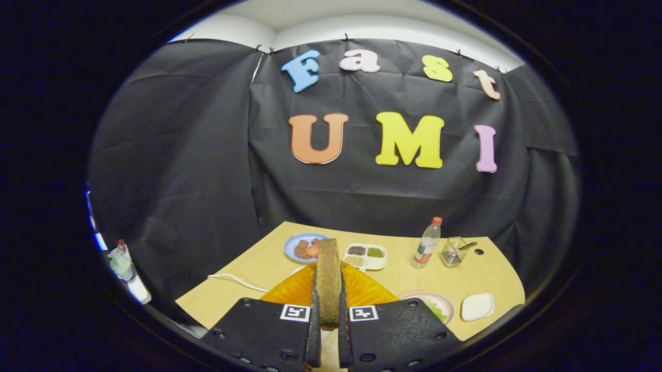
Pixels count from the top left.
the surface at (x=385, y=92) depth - 71.4 cm
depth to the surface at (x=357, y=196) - 86.6 cm
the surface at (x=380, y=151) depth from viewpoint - 80.5 cm
